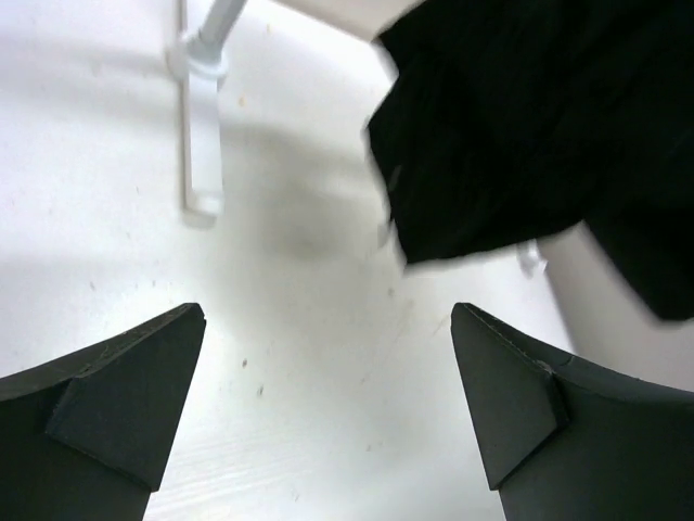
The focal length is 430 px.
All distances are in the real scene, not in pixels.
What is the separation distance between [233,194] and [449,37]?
0.791ft

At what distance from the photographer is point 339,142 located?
1.796 ft

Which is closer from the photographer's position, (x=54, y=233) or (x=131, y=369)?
(x=131, y=369)

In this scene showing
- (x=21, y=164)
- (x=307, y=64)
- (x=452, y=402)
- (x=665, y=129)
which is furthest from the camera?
(x=307, y=64)

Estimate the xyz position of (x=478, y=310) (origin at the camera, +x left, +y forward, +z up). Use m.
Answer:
(-0.040, 0.132, -0.014)

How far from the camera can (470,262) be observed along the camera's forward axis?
615 millimetres

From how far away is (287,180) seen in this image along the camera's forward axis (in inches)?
18.45

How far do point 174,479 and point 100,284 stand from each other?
0.15 meters

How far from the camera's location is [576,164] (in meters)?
0.26

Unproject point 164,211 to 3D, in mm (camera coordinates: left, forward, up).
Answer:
(162, 370, 49)

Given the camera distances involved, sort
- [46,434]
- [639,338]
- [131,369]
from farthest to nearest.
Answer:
[639,338] > [131,369] > [46,434]

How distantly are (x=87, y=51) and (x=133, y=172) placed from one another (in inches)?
5.07

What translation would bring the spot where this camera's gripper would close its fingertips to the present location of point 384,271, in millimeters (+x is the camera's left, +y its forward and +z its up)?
(-47, 352, 10)

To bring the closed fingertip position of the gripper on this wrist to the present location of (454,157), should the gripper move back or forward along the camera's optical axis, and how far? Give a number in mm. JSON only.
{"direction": "forward", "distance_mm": 153}

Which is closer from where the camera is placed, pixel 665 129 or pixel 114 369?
pixel 114 369

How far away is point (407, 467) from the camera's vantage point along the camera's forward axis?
0.41 meters

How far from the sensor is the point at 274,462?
341 millimetres

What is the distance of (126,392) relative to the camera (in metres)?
0.10

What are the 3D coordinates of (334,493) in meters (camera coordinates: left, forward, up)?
(0.013, 0.360, -0.193)

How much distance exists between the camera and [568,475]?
2.93 inches

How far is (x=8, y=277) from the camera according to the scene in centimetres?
28.5

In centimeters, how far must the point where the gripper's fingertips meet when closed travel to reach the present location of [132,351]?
6.8

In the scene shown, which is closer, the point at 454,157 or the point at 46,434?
the point at 46,434

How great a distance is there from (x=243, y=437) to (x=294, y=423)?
47 millimetres

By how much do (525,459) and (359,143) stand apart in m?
0.52

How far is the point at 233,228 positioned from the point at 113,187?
10.6cm

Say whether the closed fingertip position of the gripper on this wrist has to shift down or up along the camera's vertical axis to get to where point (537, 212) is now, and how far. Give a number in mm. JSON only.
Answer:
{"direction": "up", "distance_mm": 52}
